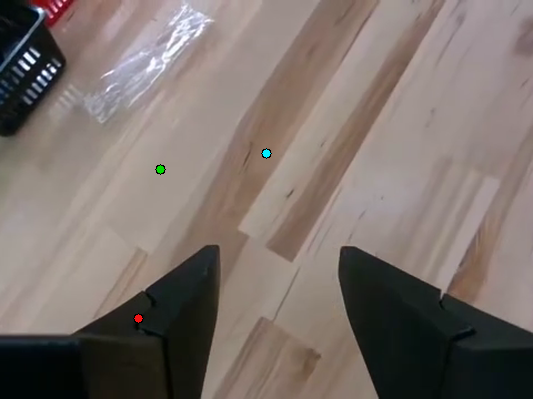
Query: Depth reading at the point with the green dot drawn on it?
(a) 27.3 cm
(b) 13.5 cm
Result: (a) 27.3 cm
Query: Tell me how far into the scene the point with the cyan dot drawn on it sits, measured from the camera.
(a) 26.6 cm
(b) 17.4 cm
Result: (a) 26.6 cm
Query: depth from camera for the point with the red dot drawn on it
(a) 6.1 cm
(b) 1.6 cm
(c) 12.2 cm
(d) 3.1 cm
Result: (a) 6.1 cm
